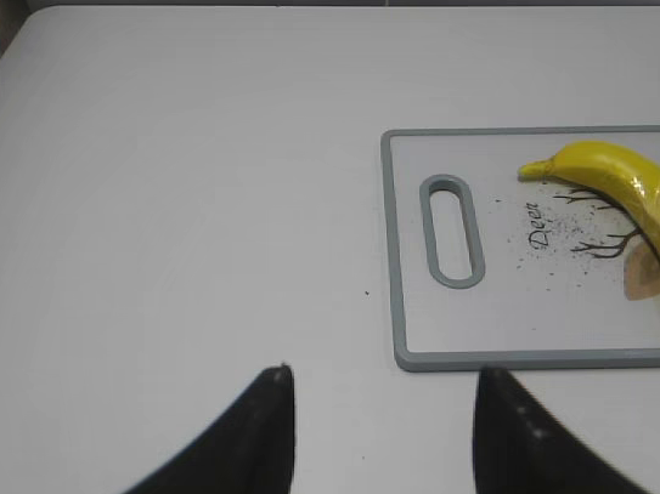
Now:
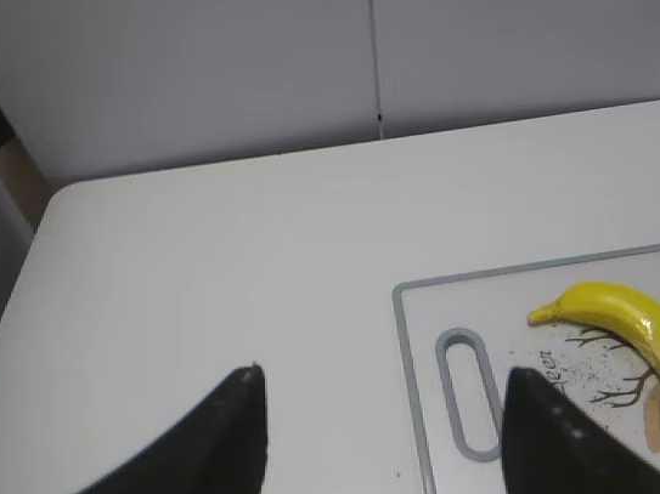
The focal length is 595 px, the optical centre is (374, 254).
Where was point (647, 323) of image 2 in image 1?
[640, 183]
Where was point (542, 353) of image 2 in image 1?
[529, 205]
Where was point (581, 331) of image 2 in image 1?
[571, 191]
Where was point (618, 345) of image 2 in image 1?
[606, 206]
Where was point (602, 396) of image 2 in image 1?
[584, 247]
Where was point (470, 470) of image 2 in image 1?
[442, 293]
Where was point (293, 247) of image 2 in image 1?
[282, 88]
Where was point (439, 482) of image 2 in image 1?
[408, 303]
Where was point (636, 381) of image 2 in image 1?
[620, 238]
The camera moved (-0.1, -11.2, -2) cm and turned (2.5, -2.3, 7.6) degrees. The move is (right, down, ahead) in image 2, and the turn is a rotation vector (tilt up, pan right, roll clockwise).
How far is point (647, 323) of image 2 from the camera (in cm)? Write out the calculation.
Same point in image 1: (640, 183)
Lens distortion: small
With the camera's turn undone = (640, 183) rotated by (-2.5, 2.3, -7.6) degrees = (657, 172)
Shift in y = 172 - 323 = -151 px
Pixels from centre = 172 - 254 = -82 px
Depth = (focal length * move down - pixels from centre * move ahead) / shift = (595 * (-11.2) - (-82) * (-2)) / (-151) = (-6664 - 164) / (-151) = -6828 / (-151) = 45.2 cm
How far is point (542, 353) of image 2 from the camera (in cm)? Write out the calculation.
Same point in image 1: (529, 205)
Lens distortion: small
With the camera's turn undone = (529, 205) rotated by (-2.5, 2.3, -7.6) degrees = (548, 209)
Shift in y = 209 - 353 = -144 px
Pixels from centre = 209 - 254 = -45 px
Depth = (focal length * move down - pixels from centre * move ahead) / shift = (595 * (-11.2) - (-45) * (-2)) / (-144) = (-6664 - 90) / (-144) = -6754 / (-144) = 46.9 cm
